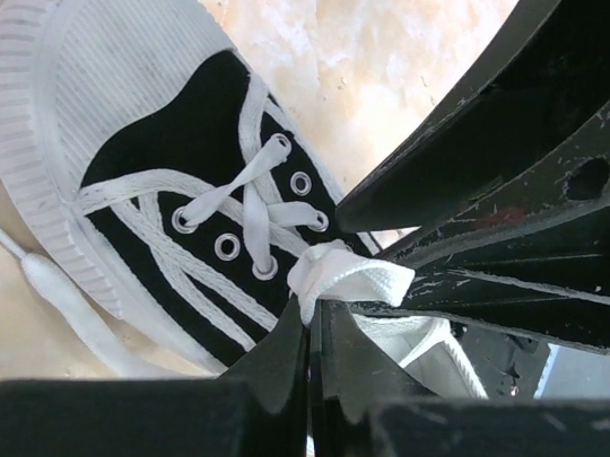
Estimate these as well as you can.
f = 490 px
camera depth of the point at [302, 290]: 135 millimetres
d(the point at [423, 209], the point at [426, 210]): 1 millimetre
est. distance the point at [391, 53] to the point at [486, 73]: 171 millimetres
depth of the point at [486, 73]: 125 millimetres
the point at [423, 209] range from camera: 158 millimetres
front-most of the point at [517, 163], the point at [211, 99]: the point at [517, 163]
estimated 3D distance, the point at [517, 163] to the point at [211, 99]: 99 millimetres
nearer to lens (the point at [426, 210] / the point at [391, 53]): the point at [426, 210]
